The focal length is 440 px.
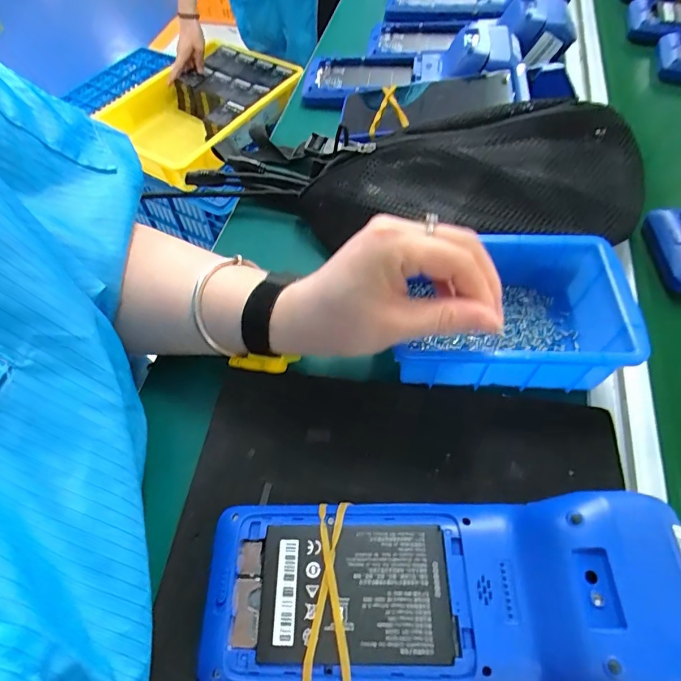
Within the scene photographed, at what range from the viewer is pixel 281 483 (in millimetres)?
259

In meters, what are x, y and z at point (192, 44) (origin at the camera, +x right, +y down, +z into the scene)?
(-0.310, -0.617, 0.920)

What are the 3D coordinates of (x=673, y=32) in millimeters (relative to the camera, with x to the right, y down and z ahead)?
(406, -375, 538)

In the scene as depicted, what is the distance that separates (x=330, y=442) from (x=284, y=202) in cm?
21.5

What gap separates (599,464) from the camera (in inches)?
10.14

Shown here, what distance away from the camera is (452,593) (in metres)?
0.211

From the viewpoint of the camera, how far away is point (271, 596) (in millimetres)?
215

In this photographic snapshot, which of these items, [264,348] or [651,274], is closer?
[264,348]

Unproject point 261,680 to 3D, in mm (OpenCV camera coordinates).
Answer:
(-36, 154, 200)

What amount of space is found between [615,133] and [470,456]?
28.4 cm

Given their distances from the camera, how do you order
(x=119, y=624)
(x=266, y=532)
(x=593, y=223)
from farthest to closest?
(x=593, y=223), (x=266, y=532), (x=119, y=624)

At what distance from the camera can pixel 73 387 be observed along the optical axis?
7.37 inches

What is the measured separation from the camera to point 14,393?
174 mm

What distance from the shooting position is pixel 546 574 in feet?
0.653

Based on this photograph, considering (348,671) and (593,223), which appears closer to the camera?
(348,671)

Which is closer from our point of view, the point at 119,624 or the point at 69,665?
the point at 69,665

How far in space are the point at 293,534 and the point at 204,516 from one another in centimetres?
6.1

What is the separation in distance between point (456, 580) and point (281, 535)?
0.293ft

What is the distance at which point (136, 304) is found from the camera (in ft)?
0.958

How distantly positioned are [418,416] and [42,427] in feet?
0.663

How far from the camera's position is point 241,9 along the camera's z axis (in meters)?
0.952

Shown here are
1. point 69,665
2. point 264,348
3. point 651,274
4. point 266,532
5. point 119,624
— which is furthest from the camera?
point 651,274

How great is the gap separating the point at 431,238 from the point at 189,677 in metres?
0.247
